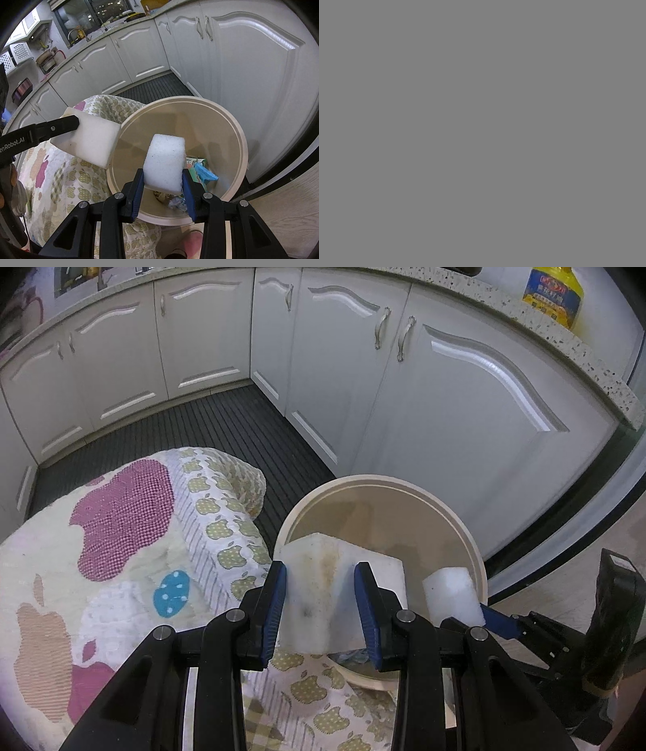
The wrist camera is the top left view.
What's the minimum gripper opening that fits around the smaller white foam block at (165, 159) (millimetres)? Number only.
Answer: 39
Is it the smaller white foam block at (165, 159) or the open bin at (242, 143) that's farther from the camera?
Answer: open bin
